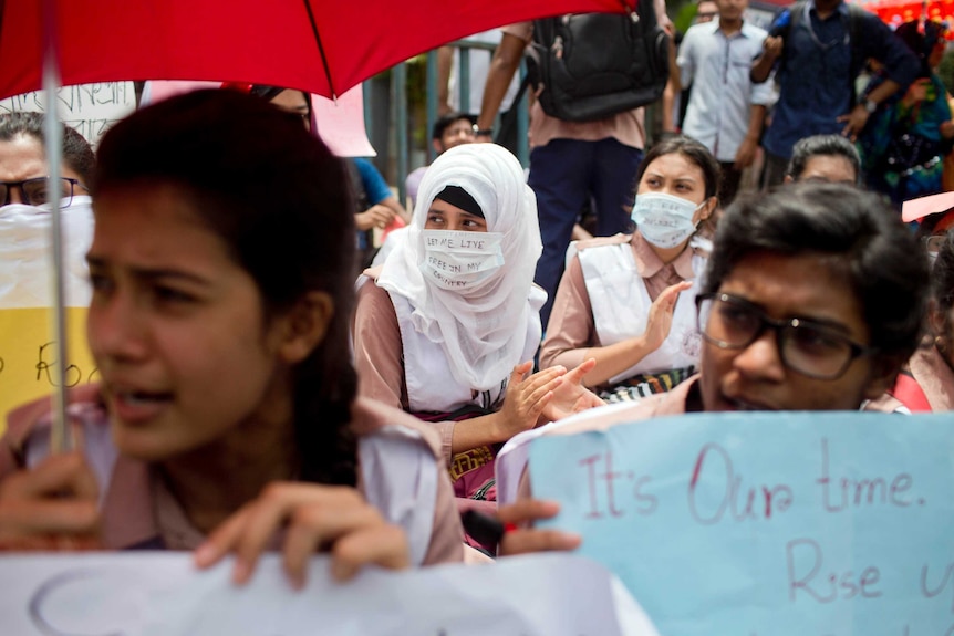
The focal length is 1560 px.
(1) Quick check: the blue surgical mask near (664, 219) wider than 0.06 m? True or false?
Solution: true
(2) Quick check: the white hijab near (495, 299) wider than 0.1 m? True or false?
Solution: true
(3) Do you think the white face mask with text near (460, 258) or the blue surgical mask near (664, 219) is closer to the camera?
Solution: white face mask with text
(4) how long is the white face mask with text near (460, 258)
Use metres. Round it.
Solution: 0.16
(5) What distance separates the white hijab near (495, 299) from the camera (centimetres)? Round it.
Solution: 306
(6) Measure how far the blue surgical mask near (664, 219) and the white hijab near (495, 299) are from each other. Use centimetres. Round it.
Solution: 61
